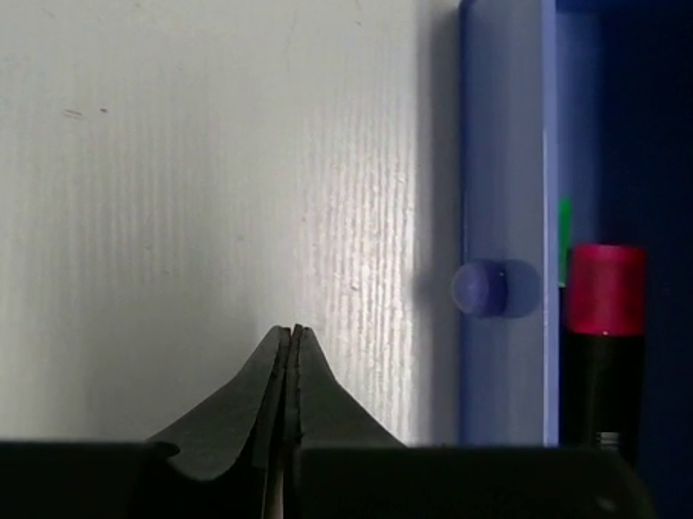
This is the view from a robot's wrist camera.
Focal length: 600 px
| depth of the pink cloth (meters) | No pink cloth in view |
| pixel of the knob | [495, 289] |
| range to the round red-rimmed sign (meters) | Can't see any round red-rimmed sign |
